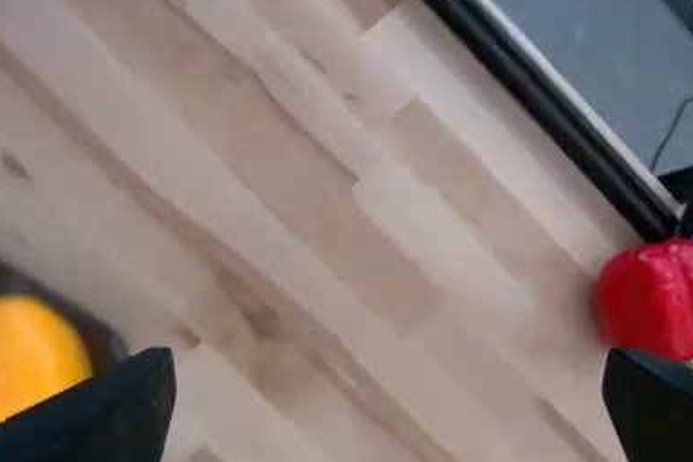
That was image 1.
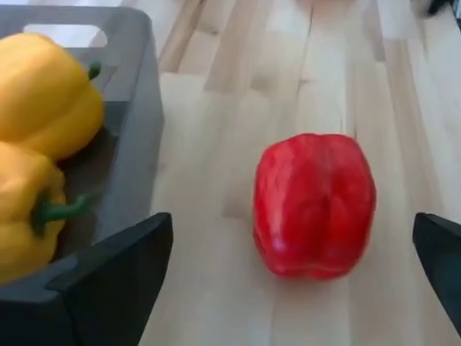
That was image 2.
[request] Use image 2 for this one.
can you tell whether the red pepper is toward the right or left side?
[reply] right
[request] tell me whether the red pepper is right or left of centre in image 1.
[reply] right
